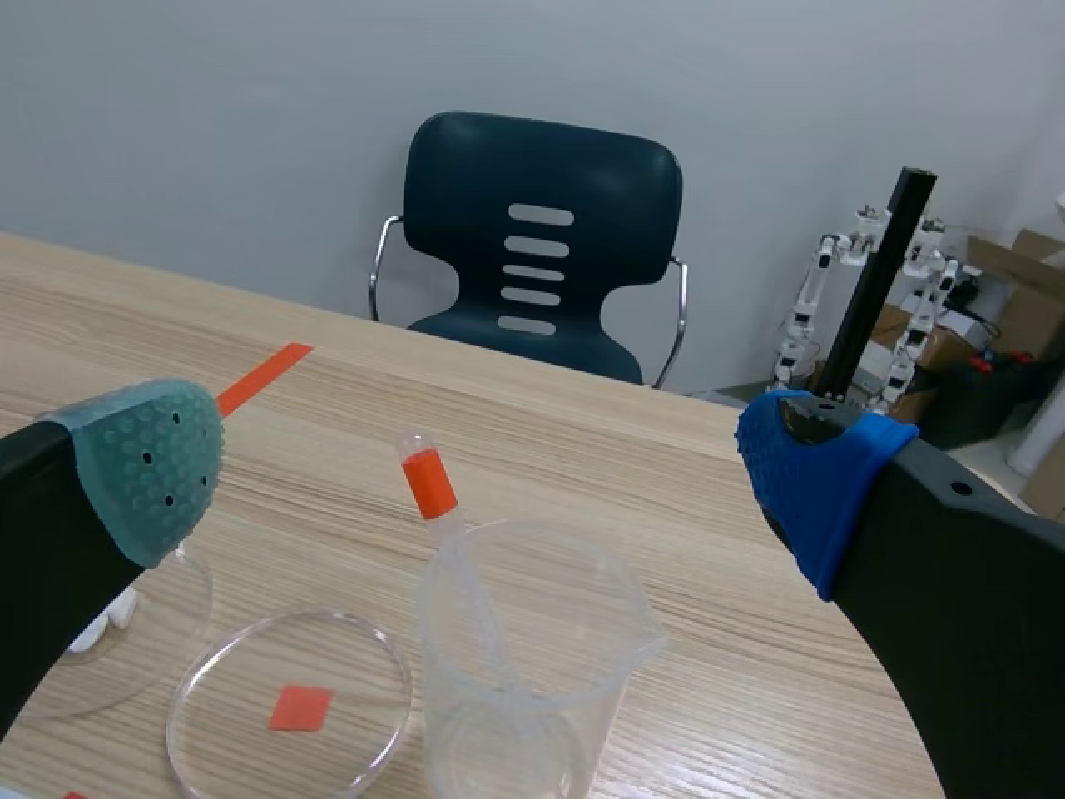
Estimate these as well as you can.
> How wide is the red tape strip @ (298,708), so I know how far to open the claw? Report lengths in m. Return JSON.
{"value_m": 0.021}
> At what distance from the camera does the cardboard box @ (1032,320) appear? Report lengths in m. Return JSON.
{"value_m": 1.838}
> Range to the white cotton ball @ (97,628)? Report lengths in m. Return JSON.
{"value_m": 0.275}
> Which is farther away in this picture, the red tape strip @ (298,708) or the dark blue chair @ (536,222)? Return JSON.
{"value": "dark blue chair"}
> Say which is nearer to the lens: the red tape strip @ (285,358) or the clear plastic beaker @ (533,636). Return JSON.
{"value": "clear plastic beaker"}
